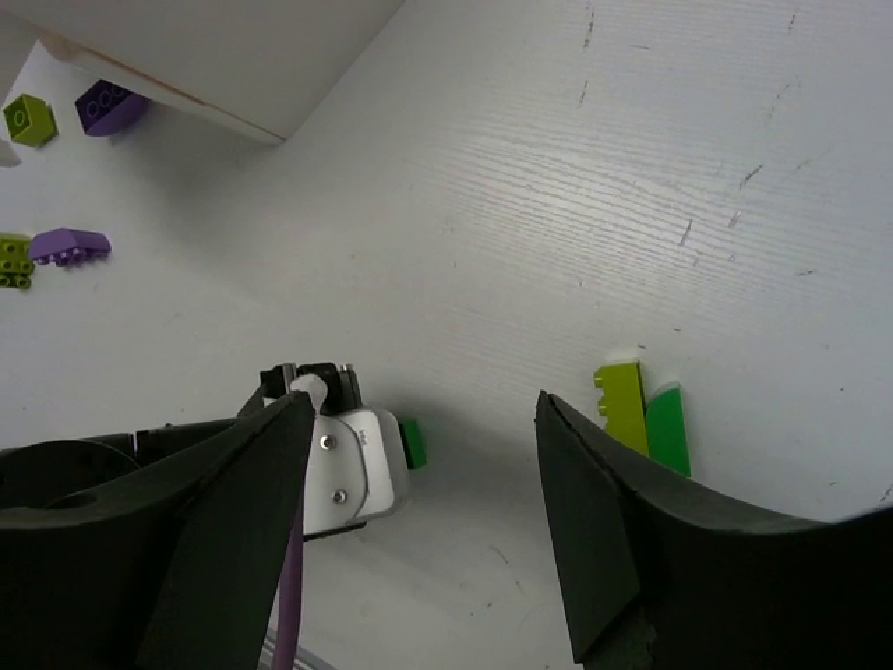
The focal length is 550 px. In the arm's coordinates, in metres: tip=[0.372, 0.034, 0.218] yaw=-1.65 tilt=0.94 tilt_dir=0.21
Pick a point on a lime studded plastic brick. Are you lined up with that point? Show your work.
Lime studded plastic brick: at (621, 404)
Spot straight below the gripper: (556, 370)
Gap right in the picture ~ 0.041 m
Gap up in the picture ~ -0.016 m
Picture right, in the arm's axes = (cos(yaw), sin(yaw)) = (cos(-1.65), sin(-1.65)) = (-0.079, -0.997)
Picture up, in the arm's axes = (-sin(yaw), cos(yaw)) = (0.997, -0.079)
Move = gap right * picture right + gap up * picture up = 0.041 * (-0.079, -0.997) + (-0.016) * (0.997, -0.079) = (-0.019, -0.040) m
New position = tip + move = (0.372, 0.034) + (-0.019, -0.040) = (0.353, -0.006) m
Length of the move = sqrt((-0.019)**2 + (-0.040)**2) = 0.044 m
Lined up (within 0.02 m)? 0.044 >= 0.02, so no
